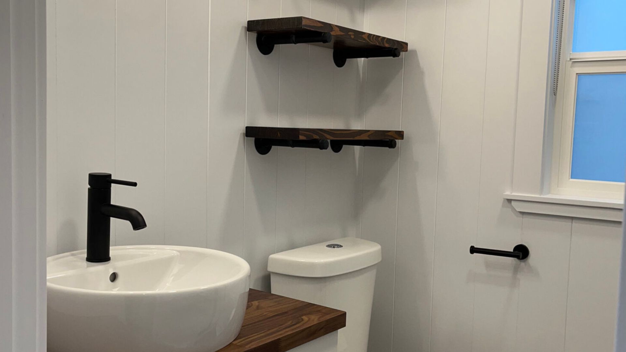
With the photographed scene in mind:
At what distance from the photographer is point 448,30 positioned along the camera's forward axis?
1979mm

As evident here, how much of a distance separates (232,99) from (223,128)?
0.30 ft

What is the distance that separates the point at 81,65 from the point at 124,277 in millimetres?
484

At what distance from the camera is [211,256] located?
4.28ft

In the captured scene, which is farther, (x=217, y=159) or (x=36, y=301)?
(x=217, y=159)

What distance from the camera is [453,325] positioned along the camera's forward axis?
1999 millimetres

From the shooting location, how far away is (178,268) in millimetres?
1310

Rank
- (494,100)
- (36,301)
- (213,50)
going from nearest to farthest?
(36,301), (213,50), (494,100)

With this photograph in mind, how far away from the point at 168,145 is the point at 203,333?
62cm

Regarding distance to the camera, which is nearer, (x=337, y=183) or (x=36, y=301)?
(x=36, y=301)

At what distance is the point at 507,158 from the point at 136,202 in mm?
1179

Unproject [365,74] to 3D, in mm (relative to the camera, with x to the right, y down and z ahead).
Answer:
(201, -391, 2180)

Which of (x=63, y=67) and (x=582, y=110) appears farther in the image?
(x=582, y=110)

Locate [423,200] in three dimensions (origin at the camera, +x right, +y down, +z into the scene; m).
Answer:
(0.40, 0.09, 2.05)

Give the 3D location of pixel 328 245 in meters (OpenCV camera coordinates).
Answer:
(0.05, 0.24, 1.92)

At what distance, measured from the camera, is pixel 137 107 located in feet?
4.58

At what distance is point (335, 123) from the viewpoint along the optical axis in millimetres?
2080

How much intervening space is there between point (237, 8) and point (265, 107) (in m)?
0.31

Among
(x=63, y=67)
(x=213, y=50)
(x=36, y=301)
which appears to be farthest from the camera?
(x=213, y=50)

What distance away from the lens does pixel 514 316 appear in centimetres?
187

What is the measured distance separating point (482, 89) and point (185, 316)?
4.38ft

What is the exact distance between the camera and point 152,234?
1.46 m

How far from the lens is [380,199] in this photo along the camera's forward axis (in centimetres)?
216
